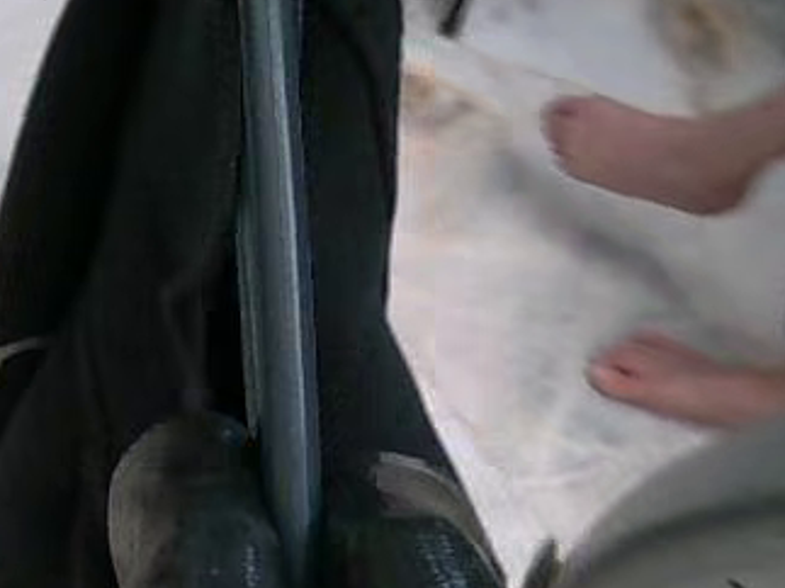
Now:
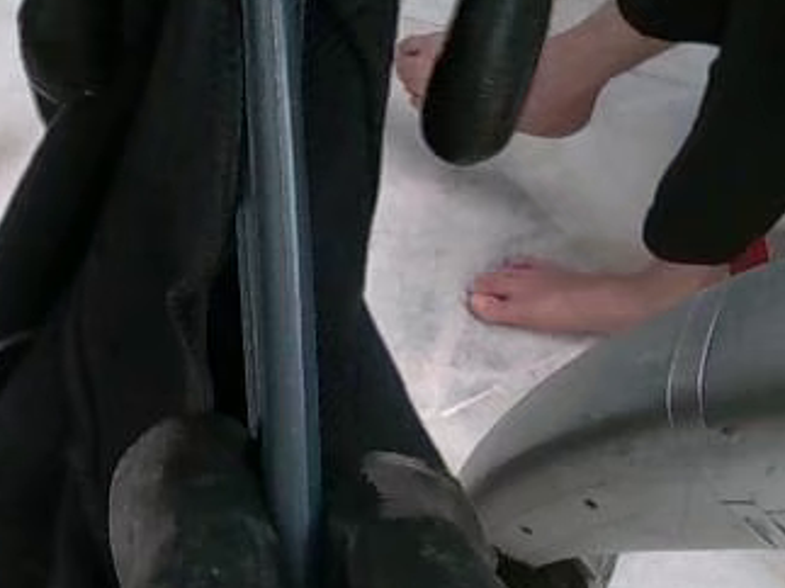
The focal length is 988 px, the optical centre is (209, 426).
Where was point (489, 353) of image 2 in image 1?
[605, 427]
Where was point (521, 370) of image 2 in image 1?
[636, 449]
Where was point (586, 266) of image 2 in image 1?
[718, 352]
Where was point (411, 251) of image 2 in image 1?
[536, 313]
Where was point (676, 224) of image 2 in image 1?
out of view
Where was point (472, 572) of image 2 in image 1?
on the gripper
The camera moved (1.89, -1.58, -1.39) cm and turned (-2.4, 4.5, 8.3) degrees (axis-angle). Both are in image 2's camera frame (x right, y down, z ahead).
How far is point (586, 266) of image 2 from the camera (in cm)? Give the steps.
Same point in image 1: (718, 352)
Lens distortion: small
Without the rotation = (718, 352) rotated by (2.4, -4.5, -8.3) degrees = (608, 249)
Disparity in x = 608 - 586 = 22 px
Pixels from centre = 608 - 209 = 399 px
Depth = (focal length * move right - pixels from centre * move ahead) / disparity = (988 * 1.89 - 399 * (-1.39)) / 22 = (1867.32 - (-554.61)) / 22 = 2421.93 / 22 = 110.1 cm
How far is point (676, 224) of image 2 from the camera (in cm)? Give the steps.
Same point in image 1: out of view, so can't triangulate
Estimated depth ~ 85.1 cm
